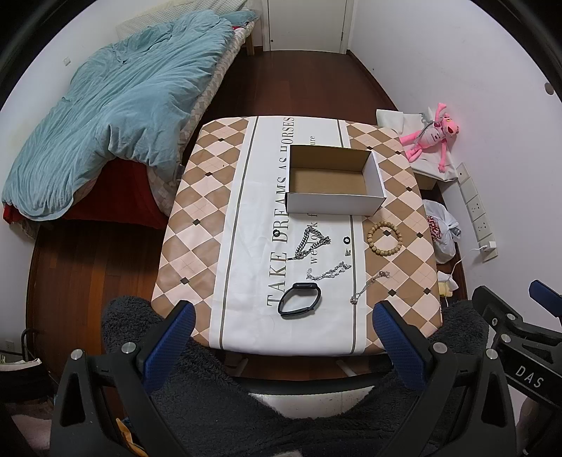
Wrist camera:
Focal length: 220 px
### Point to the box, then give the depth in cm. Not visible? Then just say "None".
(334, 206), 38.5 centimeters

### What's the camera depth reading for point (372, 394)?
Looks like 28.4 centimeters.

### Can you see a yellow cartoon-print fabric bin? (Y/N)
N

